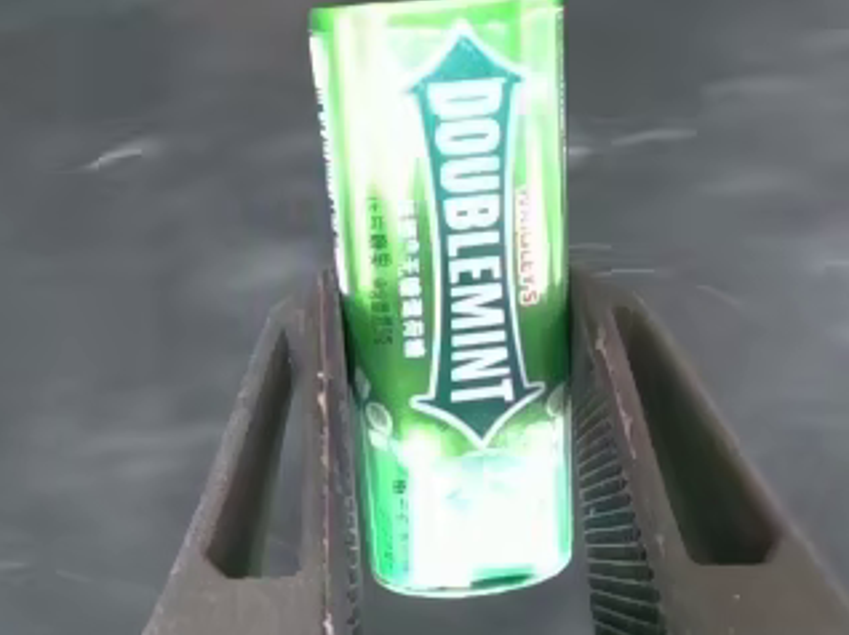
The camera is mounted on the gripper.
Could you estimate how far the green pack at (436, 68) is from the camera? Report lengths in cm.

9.8 cm.

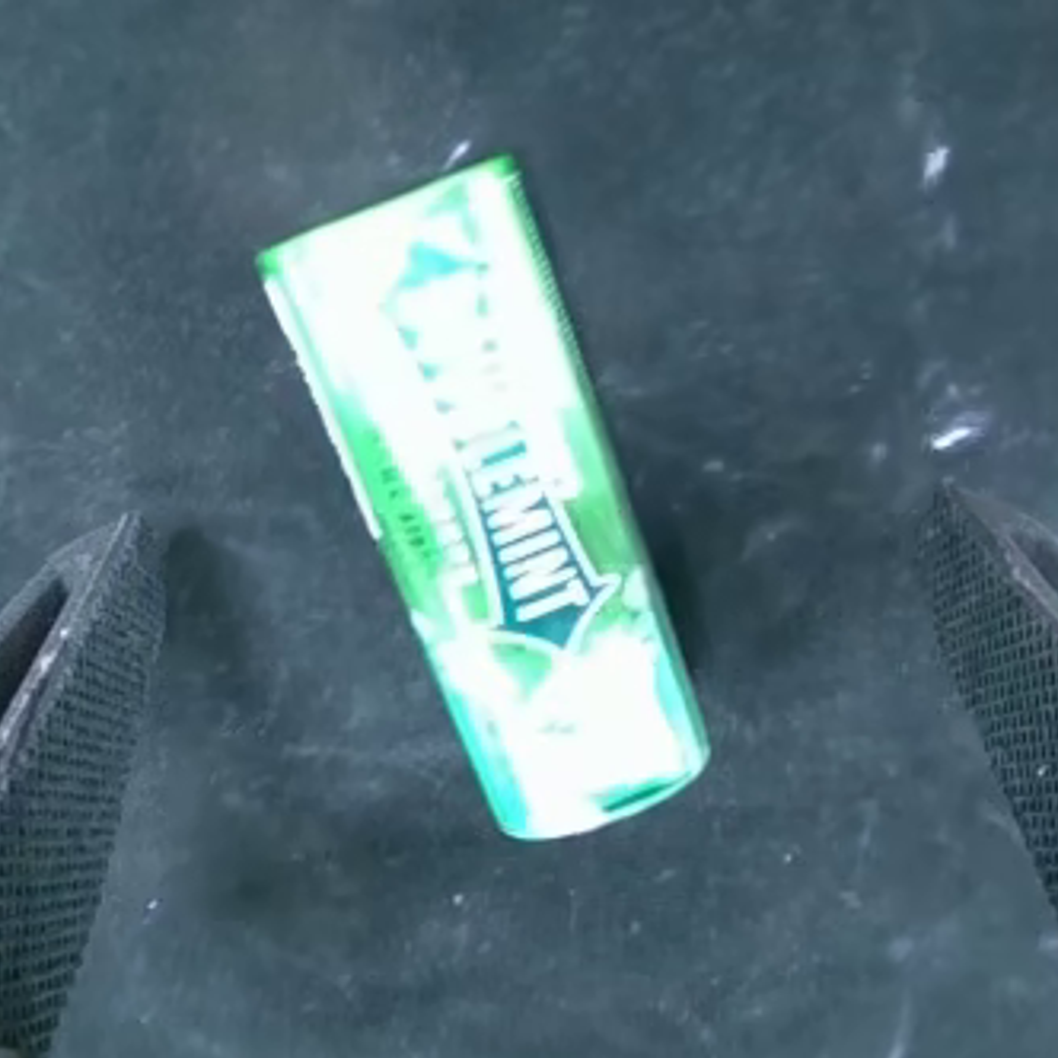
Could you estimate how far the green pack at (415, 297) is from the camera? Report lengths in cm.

11.0 cm.

